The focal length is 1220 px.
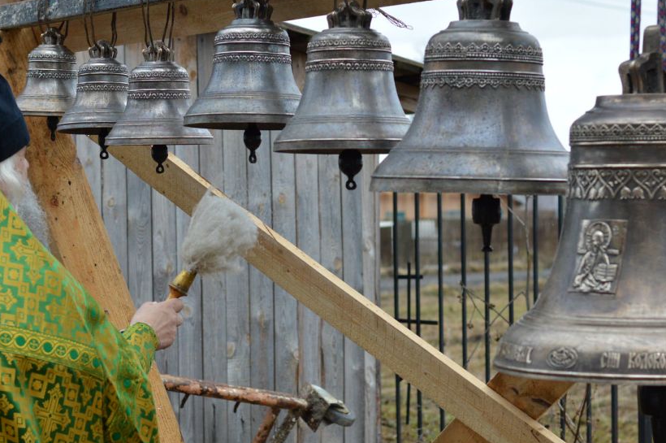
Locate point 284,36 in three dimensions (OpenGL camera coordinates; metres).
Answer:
(-0.14, 0.52, -3.43)

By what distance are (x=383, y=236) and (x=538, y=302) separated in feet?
77.5

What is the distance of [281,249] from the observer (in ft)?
13.1

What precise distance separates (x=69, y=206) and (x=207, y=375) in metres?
2.80

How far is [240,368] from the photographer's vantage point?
7069mm

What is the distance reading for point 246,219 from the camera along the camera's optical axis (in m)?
3.44

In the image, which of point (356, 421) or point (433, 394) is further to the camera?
point (356, 421)

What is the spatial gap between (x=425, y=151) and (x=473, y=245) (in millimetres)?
24084

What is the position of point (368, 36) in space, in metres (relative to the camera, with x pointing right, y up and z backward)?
(0.09, 0.47, -3.08)

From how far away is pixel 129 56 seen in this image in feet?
22.0

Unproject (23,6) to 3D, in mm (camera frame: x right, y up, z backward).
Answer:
(-1080, 750, -4246)

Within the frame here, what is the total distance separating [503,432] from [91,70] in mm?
1798

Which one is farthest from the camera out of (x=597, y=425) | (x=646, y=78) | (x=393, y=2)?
(x=597, y=425)

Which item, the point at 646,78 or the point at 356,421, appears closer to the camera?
the point at 646,78

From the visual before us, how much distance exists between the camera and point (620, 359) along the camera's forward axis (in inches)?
75.6

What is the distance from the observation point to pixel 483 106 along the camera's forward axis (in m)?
2.58

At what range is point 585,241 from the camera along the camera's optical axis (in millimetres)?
2074

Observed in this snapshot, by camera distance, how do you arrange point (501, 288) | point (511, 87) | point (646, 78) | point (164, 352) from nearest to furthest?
point (646, 78) → point (511, 87) → point (164, 352) → point (501, 288)

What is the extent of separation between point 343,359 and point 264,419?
79 cm

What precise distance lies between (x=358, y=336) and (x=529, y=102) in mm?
1465

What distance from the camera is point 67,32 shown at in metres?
4.30

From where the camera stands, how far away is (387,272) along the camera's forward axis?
77.9 feet
